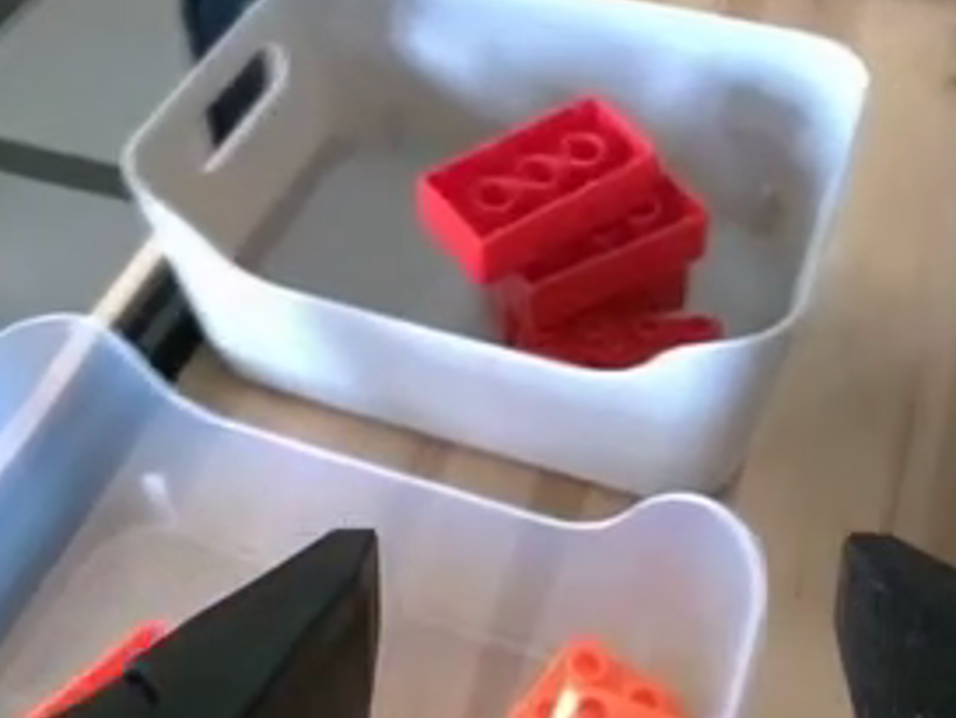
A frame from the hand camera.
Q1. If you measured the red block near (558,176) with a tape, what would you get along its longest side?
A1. 7.0 centimeters

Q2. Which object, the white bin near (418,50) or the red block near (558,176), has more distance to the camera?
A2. The white bin

